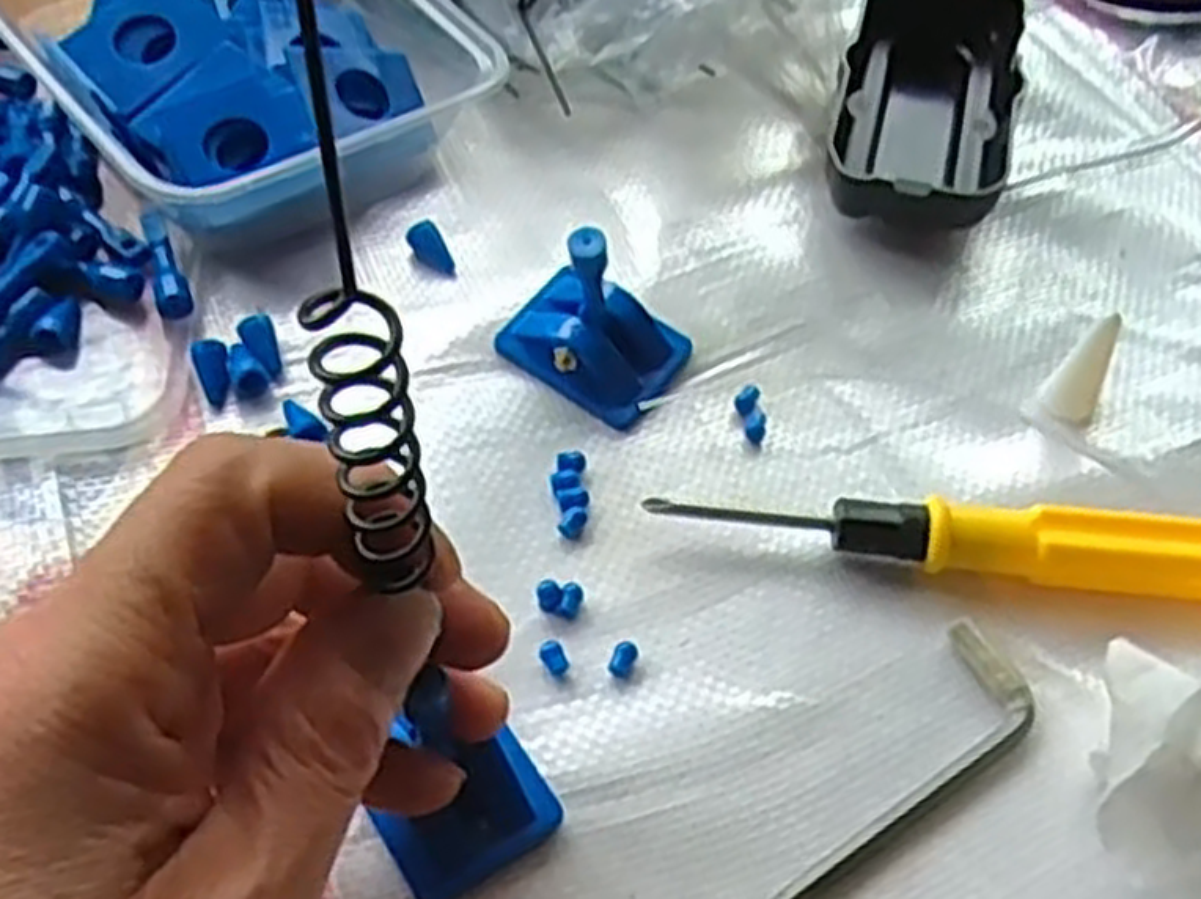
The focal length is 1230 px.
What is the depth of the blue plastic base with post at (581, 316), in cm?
31.8
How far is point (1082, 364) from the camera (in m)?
0.316
